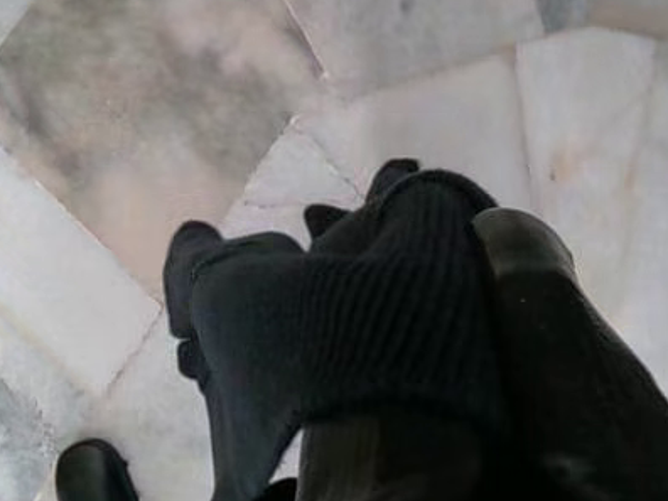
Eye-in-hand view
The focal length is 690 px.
By my estimate, pixel (471, 134) is 68cm from the camera.
By my estimate, pixel (365, 26) is 69cm from the camera.
By my estimate, pixel (100, 417) is 66cm from the camera.
By my estimate, pixel (275, 59) is 69cm from the camera.
By my estimate, pixel (93, 479) is 63cm from the camera.
By my estimate, pixel (645, 243) is 66cm from the camera.
A straight line from pixel (93, 479) to pixel (245, 108) would be 38cm long.
Measured from the camera, pixel (245, 108) is 69cm away.
